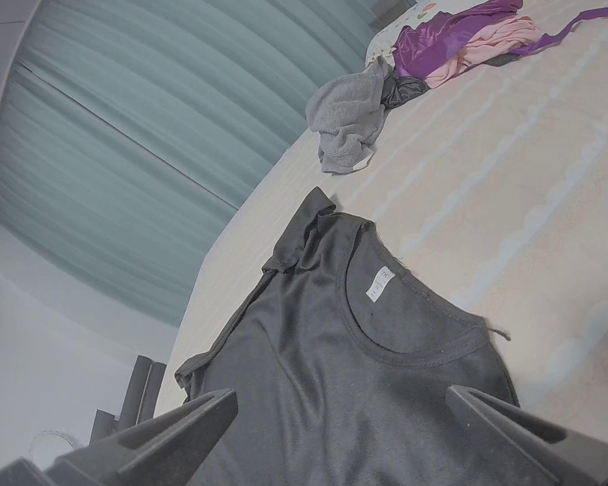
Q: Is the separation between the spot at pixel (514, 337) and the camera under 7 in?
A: Yes
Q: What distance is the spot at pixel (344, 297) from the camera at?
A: 22.4 cm
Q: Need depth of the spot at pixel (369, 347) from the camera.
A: 16.7 cm
